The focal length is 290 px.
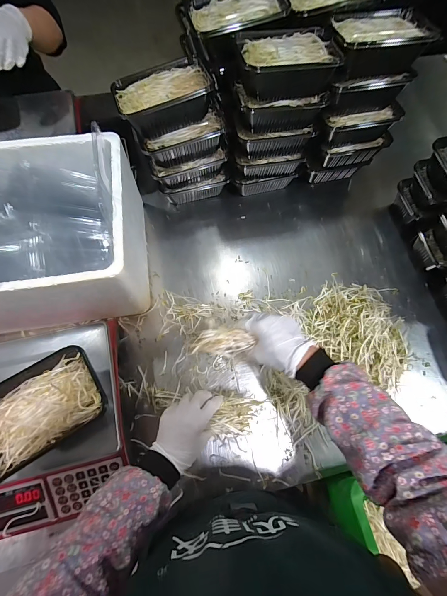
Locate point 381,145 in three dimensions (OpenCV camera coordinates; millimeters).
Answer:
(376, -363, 682)

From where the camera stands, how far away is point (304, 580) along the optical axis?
0.785 ft

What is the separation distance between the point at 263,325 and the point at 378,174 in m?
0.674

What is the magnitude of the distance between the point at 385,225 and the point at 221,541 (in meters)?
0.773

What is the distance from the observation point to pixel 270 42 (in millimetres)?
502

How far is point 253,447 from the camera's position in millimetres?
544

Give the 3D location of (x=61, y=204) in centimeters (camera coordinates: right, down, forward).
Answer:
(-33.8, -19.6, 59.7)

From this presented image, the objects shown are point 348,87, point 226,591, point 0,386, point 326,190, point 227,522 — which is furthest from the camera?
point 326,190

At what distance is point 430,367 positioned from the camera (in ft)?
2.015

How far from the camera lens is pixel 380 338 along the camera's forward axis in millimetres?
611

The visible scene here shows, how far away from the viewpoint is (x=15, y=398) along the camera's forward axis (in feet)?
1.373

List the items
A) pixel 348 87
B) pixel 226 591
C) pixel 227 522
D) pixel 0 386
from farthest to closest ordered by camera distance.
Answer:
pixel 348 87
pixel 0 386
pixel 227 522
pixel 226 591

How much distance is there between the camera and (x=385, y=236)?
73.7 centimetres

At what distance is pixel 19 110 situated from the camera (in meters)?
0.696

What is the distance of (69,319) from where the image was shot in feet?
1.939

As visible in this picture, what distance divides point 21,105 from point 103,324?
2.022 ft

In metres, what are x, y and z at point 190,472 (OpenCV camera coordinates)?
(-0.061, 0.323, 0.529)

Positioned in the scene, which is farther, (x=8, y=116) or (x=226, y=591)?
(x=8, y=116)

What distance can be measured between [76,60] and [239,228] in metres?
2.284

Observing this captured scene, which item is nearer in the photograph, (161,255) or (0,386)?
(0,386)

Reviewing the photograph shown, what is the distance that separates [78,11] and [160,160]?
2.249 m

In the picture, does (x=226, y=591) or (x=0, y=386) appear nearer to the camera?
(x=226, y=591)

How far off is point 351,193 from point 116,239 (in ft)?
2.240
